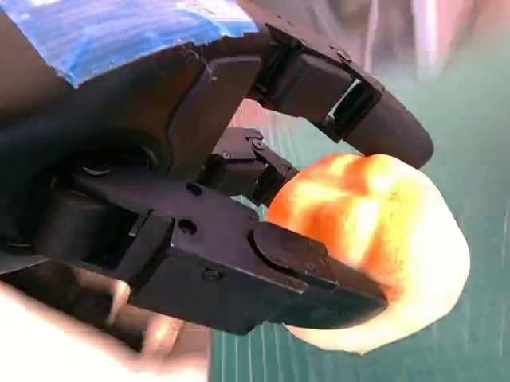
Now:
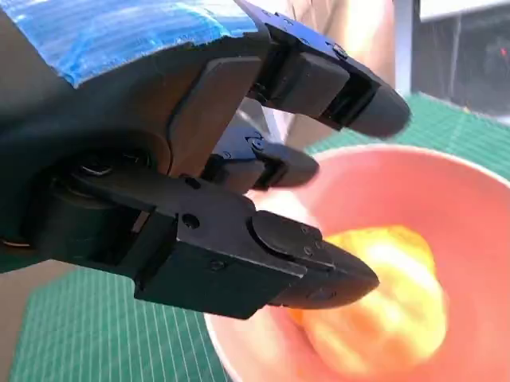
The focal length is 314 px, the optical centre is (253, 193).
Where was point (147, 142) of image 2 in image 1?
on the gripper
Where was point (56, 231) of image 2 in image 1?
on the gripper
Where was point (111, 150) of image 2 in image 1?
on the gripper
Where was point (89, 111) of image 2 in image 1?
on the gripper
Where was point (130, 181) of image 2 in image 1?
on the gripper
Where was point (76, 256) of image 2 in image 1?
on the gripper
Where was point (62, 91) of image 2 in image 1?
on the gripper
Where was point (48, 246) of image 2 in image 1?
on the gripper
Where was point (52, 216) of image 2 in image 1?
on the gripper
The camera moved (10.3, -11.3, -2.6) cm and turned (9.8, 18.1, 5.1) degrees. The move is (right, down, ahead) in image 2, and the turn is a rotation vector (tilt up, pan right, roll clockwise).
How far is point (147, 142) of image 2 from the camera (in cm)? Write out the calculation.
Same point in image 1: it moves with the camera, so can't triangulate
Estimated depth ≈ 6.6 cm
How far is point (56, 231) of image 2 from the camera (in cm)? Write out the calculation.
Same point in image 1: it moves with the camera, so can't triangulate
Estimated depth ≈ 5.8 cm
